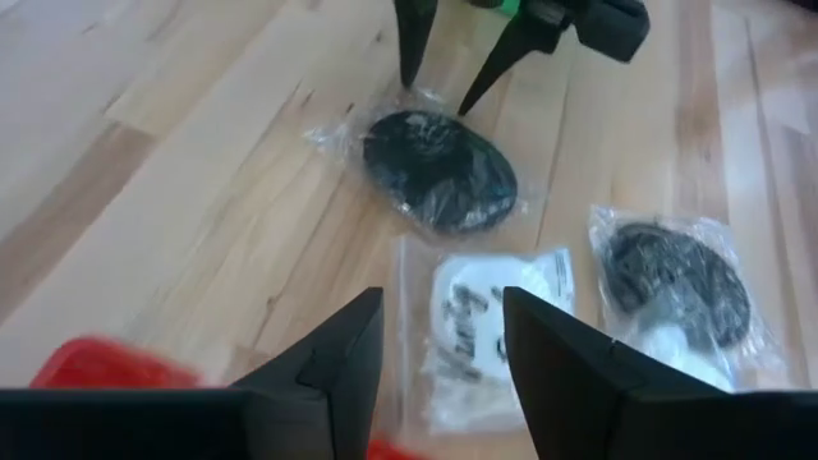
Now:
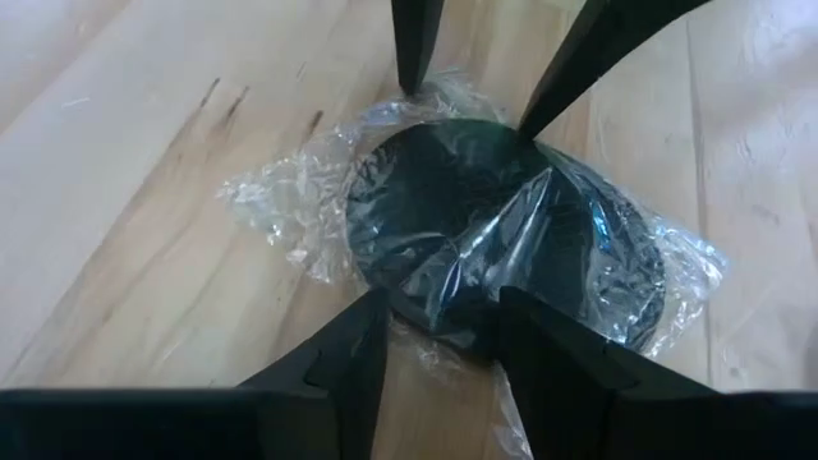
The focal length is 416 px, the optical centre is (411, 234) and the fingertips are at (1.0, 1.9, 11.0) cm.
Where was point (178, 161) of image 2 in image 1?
[281, 122]
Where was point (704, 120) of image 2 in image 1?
[566, 125]
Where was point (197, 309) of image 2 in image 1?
[291, 186]
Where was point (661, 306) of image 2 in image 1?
[513, 202]
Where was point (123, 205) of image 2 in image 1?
[255, 141]
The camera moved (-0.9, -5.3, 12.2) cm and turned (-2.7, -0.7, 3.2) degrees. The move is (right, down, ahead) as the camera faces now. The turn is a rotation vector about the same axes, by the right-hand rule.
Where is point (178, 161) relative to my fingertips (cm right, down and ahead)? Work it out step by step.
Same point in image 1: (281, 122)
Lens distortion: small
Corrected for the turn = (281, 122) rotated by (2.7, 0.7, -3.2) degrees = (278, 109)
Disparity in x = 278 − 178 = 100 px
Pixels from centre = 278 − 411 = -133 px
Depth = (focal length × move right − pixels from centre × move ahead) / disparity = (416 × (-0.9) − (-133) × 12.2) / 100 = (-374.4 − (-1622.6)) / 100 = 1248.2 / 100 = 12.5 cm
Right of the camera = (x − centre x) × depth / focal length = (178 − 411) × 12.5 / 416 = -7.0 cm
Down from the camera = (y − centre y) × depth / focal length = (161 − 234) × 12.5 / 416 = -2.2 cm
Offset = (right, down, depth) − fingertips = (-7.0, -2.2, 12.5) − (1.0, 1.9, 11.0) = (-8.0, -4.1, 1.5) cm
Between the fingers? no
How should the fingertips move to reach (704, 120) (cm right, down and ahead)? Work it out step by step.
Same point in image 1: (566, 125)
Lens distortion: small
Corrected for the turn = (566, 125) rotated by (2.7, 0.7, -3.2) degrees = (567, 94)
Disparity in x = 567 − 704 = -137 px
Pixels from centre = 567 − 411 = 156 px
Depth = (focal length × move right − pixels from centre × move ahead) / disparity = (416 × (-0.9) − 156 × 12.2) / (-137) = (-374.4 − 1903.2) / (-137) = -2277.6 / (-137) = 16.6 cm
Right of the camera ≈ 11.9 cm
Down from the camera ≈ -4.6 cm
Offset = (right, down, depth) − fingertips = (11.9, -4.6, 16.6) − (1.0, 1.9, 11.0) = (10.9, -6.5, 5.6) cm
Between the fingers? no
